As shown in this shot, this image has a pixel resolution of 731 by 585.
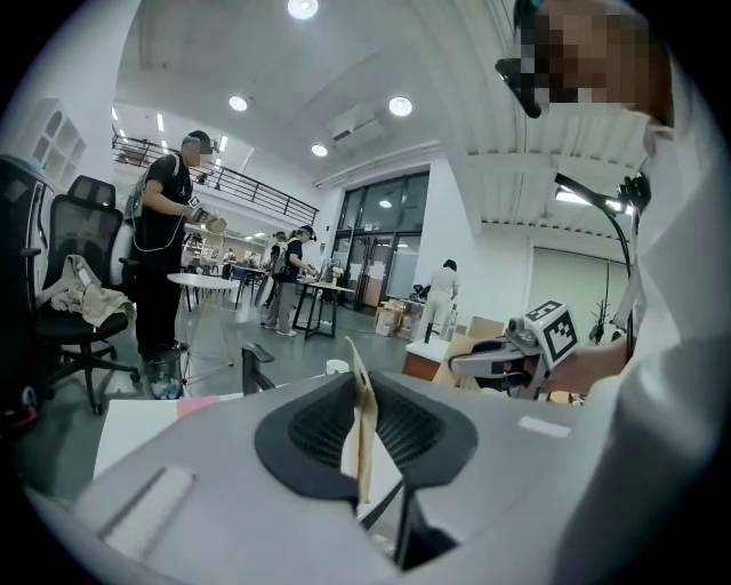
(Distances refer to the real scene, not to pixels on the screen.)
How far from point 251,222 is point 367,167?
427.7 centimetres

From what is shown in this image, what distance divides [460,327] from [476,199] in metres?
2.424

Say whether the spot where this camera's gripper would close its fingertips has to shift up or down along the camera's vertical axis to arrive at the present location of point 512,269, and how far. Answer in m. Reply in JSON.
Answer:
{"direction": "up", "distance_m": 0.515}

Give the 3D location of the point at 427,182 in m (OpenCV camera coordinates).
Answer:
(1.897, -3.179, 4.286)

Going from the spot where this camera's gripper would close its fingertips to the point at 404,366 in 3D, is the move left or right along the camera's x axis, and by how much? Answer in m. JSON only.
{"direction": "right", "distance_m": 0.319}

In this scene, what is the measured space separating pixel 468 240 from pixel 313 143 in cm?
564.1

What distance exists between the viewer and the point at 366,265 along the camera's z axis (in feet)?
17.528

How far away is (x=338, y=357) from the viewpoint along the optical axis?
74.31 inches

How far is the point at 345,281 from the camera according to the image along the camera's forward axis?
5862mm

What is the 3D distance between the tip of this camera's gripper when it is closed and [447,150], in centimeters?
217.2

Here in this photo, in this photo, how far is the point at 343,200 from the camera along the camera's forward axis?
20.222ft

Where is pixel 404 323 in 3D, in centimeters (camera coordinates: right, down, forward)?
(88.6, 64.2, 344.3)

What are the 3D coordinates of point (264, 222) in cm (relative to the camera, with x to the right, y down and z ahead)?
(-330.1, -240.0, 518.1)

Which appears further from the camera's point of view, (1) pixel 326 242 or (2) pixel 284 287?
(1) pixel 326 242

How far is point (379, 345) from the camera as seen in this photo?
2.616 meters

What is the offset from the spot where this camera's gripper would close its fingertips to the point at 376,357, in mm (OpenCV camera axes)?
(180, 775, 2021)

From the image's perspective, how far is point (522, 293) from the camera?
258.6cm

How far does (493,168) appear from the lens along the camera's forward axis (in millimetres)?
1469

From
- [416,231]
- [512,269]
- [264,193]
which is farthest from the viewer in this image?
[264,193]

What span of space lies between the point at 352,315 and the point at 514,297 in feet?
12.210

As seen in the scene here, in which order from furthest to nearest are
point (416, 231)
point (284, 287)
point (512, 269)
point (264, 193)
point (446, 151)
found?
point (264, 193) > point (416, 231) > point (512, 269) > point (284, 287) > point (446, 151)

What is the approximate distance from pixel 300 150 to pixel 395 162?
332.8 centimetres

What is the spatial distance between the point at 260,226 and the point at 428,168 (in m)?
5.710

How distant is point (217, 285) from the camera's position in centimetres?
92.4

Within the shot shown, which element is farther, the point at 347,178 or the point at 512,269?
the point at 347,178

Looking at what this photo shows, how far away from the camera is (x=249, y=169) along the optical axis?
179.62 inches
